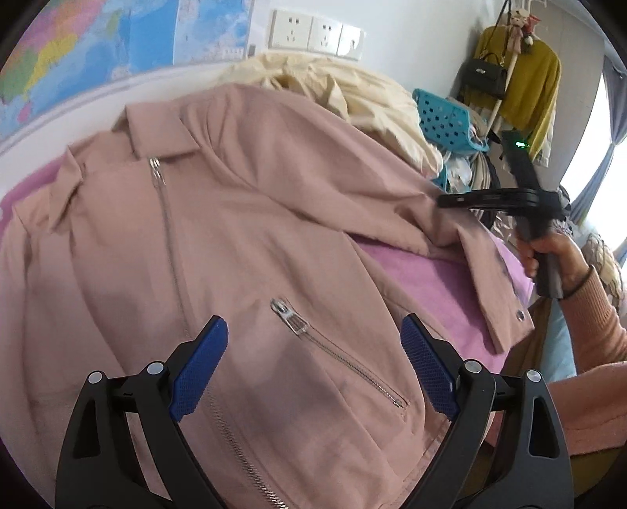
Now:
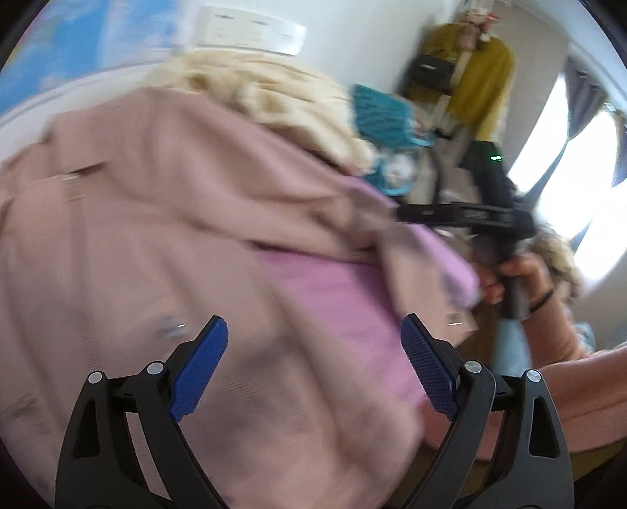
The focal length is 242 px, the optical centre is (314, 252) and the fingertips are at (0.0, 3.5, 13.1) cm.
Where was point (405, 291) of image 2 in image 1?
[483, 288]
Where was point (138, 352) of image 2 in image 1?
[245, 335]
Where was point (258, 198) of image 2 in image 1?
[354, 194]
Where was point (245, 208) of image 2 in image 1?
[344, 202]
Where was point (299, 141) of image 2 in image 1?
[384, 143]
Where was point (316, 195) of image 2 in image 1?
[403, 195]
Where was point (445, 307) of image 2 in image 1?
[514, 304]
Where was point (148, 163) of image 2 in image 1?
[246, 154]
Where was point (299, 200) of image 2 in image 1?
[391, 197]
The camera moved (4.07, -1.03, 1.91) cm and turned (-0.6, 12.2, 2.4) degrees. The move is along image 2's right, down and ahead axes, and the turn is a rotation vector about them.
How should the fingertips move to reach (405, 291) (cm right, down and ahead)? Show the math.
Same point in image 1: (483, 288)
Lens distortion: too large to triangulate
Depth by eye: about 23.0 cm
Right of the camera: about 9.2 cm
Down from the camera: about 4.0 cm
Offset = (right, down, depth) - fingertips = (9.2, 4.0, 23.0) - (0.0, 3.5, 13.1) = (9.2, 0.5, 9.9) cm
Would closing now pinch that exact spot? no
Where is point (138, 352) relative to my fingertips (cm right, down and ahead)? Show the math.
Same point in image 1: (245, 335)
Lens distortion: too large to triangulate
Depth by eye: about 11.5 cm
Right of the camera: about -11.3 cm
Down from the camera: about 6.5 cm
Offset = (right, down, depth) - fingertips = (-11.3, 6.5, 11.5) - (0.0, 3.5, 13.1) = (-11.3, 3.0, -1.6) cm
Would closing now pinch that exact spot? no
